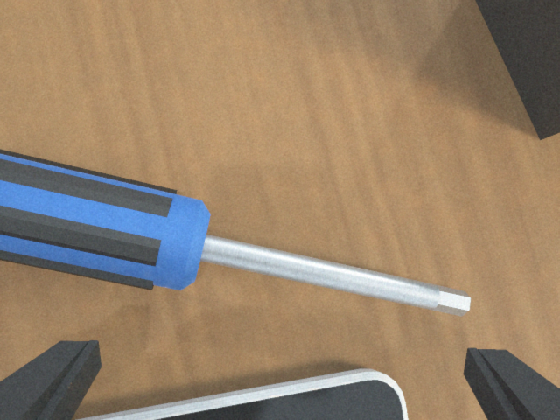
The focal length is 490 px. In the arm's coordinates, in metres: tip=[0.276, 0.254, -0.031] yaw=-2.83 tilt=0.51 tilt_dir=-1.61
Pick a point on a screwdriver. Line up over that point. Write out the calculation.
Screwdriver: pixel (157, 237)
Going straight down, the gripper lands at: (250, 332)
Gap right in the picture ≈ -0.026 m
Gap up in the picture ≈ 0.024 m
Picture right, in the arm's axes = (cos(yaw), sin(yaw)) = (cos(-2.83), sin(-2.83)) = (-0.952, -0.307)
Picture up, in the arm's axes = (-sin(yaw), cos(yaw)) = (0.307, -0.952)
Move = gap right · picture right + gap up · picture up = -0.026 · (-0.952, -0.307) + 0.024 · (0.307, -0.952) = (0.032, -0.015) m
Goal = tip + move = (0.276, 0.254) + (0.032, -0.015) = (0.308, 0.239) m
Length of the move = √(0.032² + (-0.015)²) = 0.035 m
Already lined up (within 0.02 m)? 0.035 ≥ 0.02, so no
